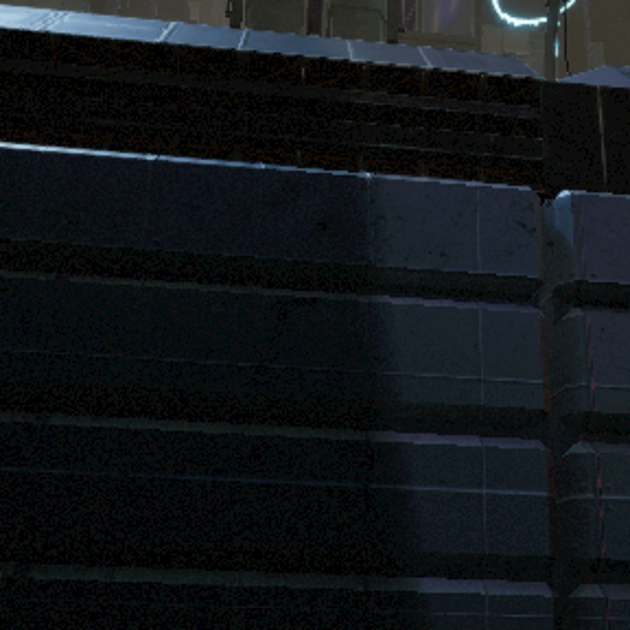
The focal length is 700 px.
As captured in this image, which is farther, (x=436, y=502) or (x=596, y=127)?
(x=596, y=127)

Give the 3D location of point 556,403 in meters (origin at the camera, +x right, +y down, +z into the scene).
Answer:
(1.68, 0.64, 4.78)

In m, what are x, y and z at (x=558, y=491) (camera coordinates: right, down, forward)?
(1.66, 1.21, 4.57)

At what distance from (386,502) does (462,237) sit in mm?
1938

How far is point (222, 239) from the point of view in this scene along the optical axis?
4837mm

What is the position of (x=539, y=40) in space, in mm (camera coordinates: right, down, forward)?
(6273, -7414, 20765)

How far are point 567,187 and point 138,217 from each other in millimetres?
3391

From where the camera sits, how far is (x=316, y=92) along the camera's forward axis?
19.9 feet

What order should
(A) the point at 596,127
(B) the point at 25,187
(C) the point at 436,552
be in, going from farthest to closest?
(A) the point at 596,127 → (B) the point at 25,187 → (C) the point at 436,552

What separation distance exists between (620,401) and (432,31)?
16.0 meters

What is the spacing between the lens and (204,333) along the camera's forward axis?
456cm

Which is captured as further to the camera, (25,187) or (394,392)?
(25,187)

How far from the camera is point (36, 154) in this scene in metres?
4.99

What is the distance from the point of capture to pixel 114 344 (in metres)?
4.49

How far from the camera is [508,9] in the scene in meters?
21.0

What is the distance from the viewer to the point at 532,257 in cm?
496

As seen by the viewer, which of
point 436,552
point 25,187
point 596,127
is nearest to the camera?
point 436,552

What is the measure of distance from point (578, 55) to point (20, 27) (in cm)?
1792

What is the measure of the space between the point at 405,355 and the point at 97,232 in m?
2.19

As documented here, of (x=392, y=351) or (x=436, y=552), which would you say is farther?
(x=392, y=351)

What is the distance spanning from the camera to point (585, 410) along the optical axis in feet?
14.9

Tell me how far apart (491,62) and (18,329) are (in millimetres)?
4771

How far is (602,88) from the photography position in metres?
6.26
